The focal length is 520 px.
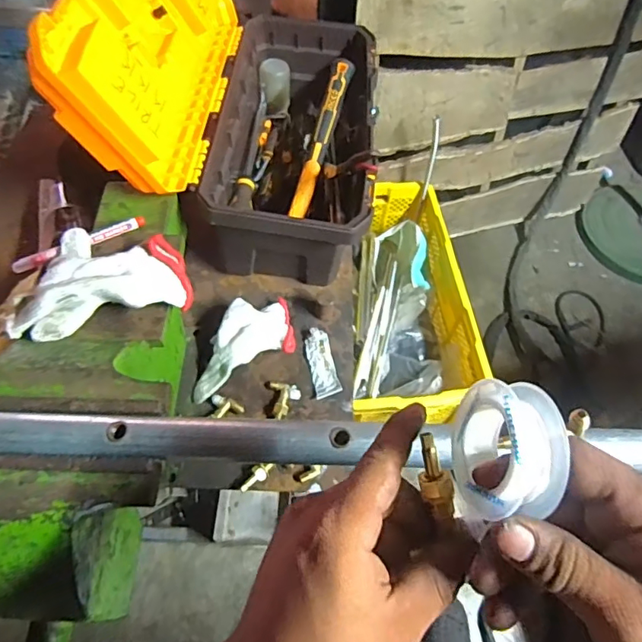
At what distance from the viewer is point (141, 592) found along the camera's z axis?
1201mm

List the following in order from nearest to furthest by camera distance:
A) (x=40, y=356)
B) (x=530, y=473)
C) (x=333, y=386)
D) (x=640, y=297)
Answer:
(x=530, y=473) → (x=40, y=356) → (x=333, y=386) → (x=640, y=297)

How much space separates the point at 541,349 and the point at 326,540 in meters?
1.489

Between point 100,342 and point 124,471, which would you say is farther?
point 100,342

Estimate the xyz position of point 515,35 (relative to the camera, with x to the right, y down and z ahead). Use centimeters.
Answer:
(48.5, -71.4, 123.7)

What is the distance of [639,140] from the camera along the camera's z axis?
6.515 feet

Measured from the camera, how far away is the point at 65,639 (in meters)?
0.443

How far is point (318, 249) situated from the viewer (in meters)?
0.644

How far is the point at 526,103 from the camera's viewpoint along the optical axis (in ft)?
4.670

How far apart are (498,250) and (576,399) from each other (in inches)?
22.49

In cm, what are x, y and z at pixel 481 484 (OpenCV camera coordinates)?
(7.4, 7.4, 24.3)

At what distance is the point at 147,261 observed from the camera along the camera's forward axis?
0.508 meters

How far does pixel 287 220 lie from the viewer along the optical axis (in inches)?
23.43

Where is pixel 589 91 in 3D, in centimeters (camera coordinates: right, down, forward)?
(76.6, -65.8, 142.9)

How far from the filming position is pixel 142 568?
121.5cm

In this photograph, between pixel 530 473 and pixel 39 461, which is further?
pixel 39 461

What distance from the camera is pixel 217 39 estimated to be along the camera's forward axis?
0.772 meters

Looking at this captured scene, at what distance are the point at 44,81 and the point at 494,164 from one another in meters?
1.403

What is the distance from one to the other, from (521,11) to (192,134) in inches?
38.47

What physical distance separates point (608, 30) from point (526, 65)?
215 millimetres

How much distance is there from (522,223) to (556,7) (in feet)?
2.537

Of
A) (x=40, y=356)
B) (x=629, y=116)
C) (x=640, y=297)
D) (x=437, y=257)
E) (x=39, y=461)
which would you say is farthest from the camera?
(x=640, y=297)

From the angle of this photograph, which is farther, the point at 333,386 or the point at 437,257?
the point at 437,257
